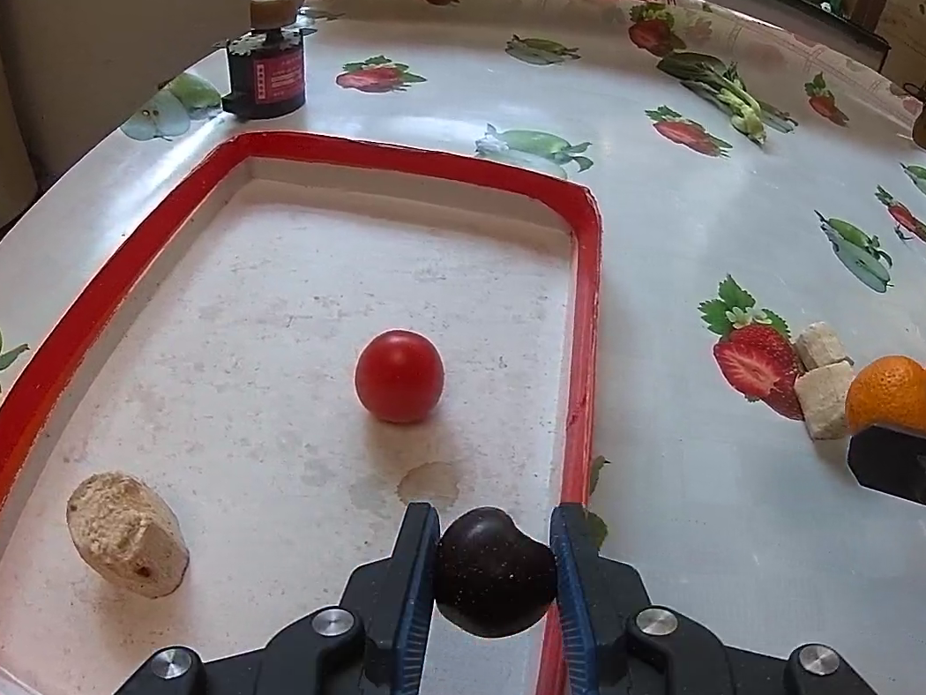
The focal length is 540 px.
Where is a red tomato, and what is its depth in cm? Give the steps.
Position in the image: (399, 378)
Endpoints: (399, 330), (399, 422)
Span in pixels = 422 - 330 = 92 px
Actual span: about 3.1 cm
Distance from the camera = focal length * actual span / span in pixels = 540 * 3.1 / 92 = 18.2 cm
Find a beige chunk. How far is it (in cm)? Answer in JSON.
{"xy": [124, 530], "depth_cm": 12.6}
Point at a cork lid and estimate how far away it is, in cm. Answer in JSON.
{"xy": [272, 8], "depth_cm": 28.2}
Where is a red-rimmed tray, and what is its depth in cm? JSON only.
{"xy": [482, 191], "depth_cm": 27.8}
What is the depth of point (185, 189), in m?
0.231
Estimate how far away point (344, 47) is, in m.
0.446
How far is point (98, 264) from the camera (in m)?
0.230
